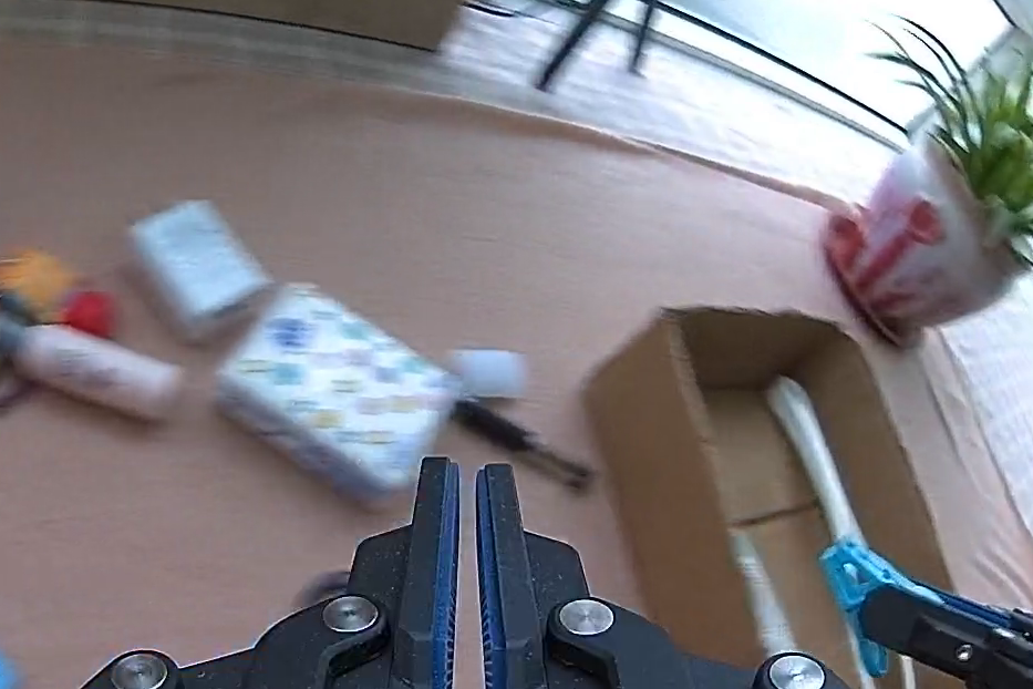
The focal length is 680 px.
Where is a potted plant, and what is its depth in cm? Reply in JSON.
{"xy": [993, 196], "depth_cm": 41.0}
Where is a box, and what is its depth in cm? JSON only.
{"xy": [317, 381], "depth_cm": 22.8}
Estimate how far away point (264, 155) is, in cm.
31.2
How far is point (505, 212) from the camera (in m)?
0.36
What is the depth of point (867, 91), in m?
0.84
